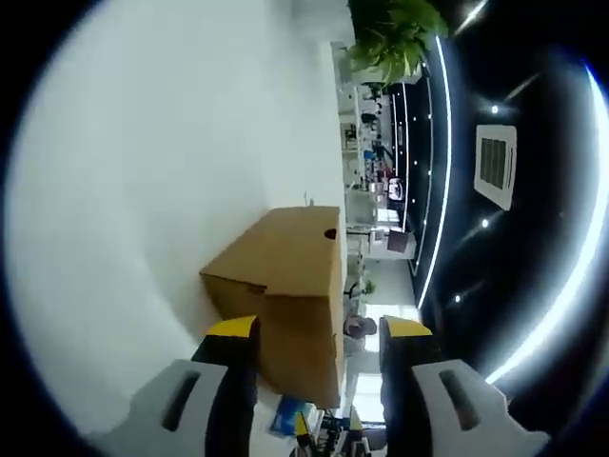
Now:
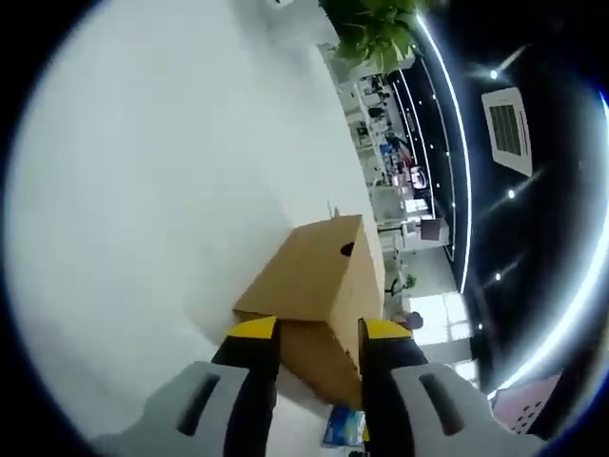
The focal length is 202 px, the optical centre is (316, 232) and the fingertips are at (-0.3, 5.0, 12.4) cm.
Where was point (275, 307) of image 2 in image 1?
[247, 275]
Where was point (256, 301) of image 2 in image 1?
[225, 268]
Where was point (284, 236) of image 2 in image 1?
[260, 215]
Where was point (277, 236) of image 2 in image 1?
[252, 214]
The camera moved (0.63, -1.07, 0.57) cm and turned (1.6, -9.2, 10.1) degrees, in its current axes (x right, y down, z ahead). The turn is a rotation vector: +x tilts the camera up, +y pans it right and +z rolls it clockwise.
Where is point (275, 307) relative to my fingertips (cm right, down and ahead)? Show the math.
Same point in image 1: (247, 275)
Lens distortion: small
With the camera's turn undone = (247, 275) rotated by (-1.6, 9.2, -10.1) degrees = (290, 288)
Parallax in y = 288 - 307 = -19 px
Pixels from centre = 288 - 232 = 56 px
Depth = (focal length * move down - pixels from centre * move ahead) / parallax = (202 * (-1.07) - 56 * 0.57) / (-19) = (-216.14 - 31.92) / (-19) = -248.06 / (-19) = 13.1 cm
Right of the camera ~ -2.8 cm
Down from the camera ~ 5.2 cm
From the fingertips = (right, down, depth) - fingertips = (-2.8, 5.2, 13.1) - (-0.3, 5.0, 12.4) = (-2.5, 0.2, 0.7) cm
Between the fingers? maybe
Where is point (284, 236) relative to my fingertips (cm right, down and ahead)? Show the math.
Same point in image 1: (260, 215)
Lens distortion: small
With the camera's turn undone = (260, 215) rotated by (-1.6, 9.2, -10.1) degrees = (292, 228)
Parallax in x = 292 - 284 = 8 px, too small to triangulate
Depth ~ 25.0 cm
Right of the camera = (x - centre x) * depth / focal length = (284 - 316) * 25.0 / 202 = -4.0 cm
Down from the camera = (y - centre y) * depth / focal length = (236 - 232) * 25.0 / 202 = 0.5 cm
From the fingertips = (right, down, depth) - fingertips = (-4.0, 0.5, 25.0) - (-0.3, 5.0, 12.4) = (-3.7, -4.5, 12.6) cm
Between the fingers? no
